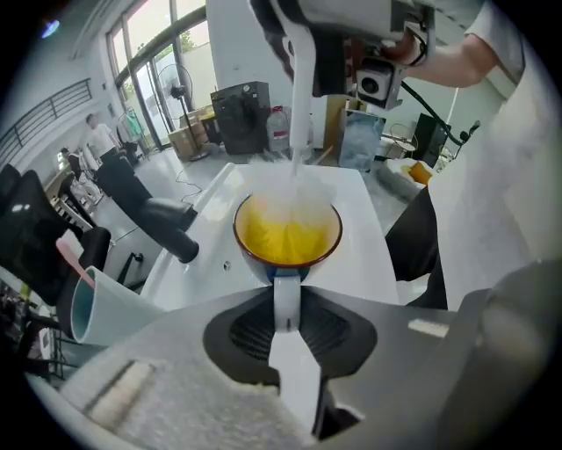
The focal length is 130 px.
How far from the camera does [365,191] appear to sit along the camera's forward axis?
0.280 metres

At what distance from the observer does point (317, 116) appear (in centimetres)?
165.8

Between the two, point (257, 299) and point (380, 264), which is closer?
point (257, 299)

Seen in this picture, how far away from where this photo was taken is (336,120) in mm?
1642

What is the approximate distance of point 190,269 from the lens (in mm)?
192

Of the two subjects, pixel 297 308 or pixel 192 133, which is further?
pixel 192 133

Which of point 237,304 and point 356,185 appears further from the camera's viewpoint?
point 356,185

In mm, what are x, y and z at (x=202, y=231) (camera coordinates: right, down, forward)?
(-161, 21, 241)

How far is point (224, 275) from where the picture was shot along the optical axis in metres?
0.193

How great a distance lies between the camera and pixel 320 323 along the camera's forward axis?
2.77 inches

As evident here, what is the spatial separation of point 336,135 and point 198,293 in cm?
240.0

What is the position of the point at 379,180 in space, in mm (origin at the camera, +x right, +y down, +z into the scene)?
(1326, -556, 1530)

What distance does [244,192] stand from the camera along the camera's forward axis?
311mm

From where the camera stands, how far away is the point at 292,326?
91 mm

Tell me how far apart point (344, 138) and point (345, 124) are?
0.184m

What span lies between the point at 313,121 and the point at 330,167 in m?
1.977

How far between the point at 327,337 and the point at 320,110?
2.352m
